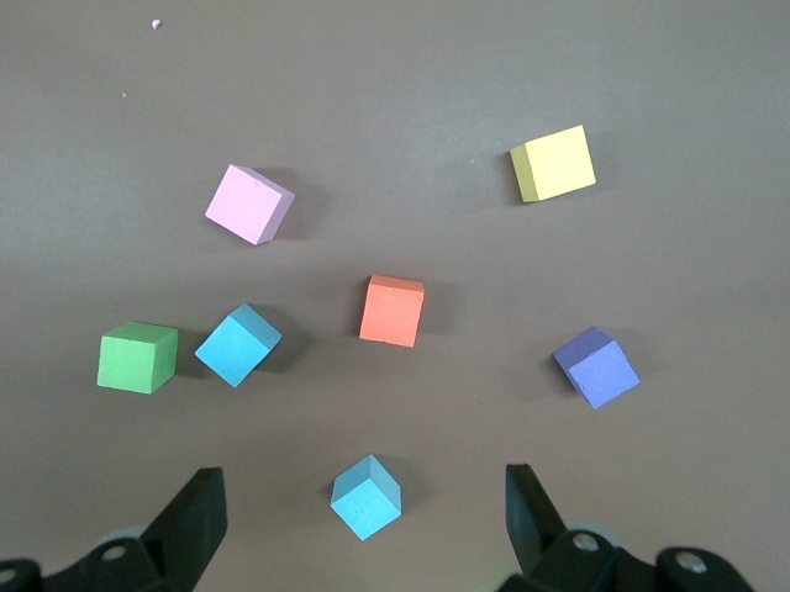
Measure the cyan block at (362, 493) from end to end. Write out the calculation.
Actual span ~ 8.1 cm
Edges: (346, 470), (386, 525)
Span in the image = sqrt((386 - 346)**2 + (525 - 470)**2) = 68 px
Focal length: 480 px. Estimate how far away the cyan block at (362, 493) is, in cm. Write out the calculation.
Depth = focal length * actual span / span in the image = 480 * 8.1 / 68 = 57.2 cm
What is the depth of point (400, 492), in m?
0.618
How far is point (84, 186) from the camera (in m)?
0.539
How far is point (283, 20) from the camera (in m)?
0.504
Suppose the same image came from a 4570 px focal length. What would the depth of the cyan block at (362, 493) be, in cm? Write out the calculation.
Depth = focal length * actual span / span in the image = 4570 * 8.1 / 68 = 544.4 cm
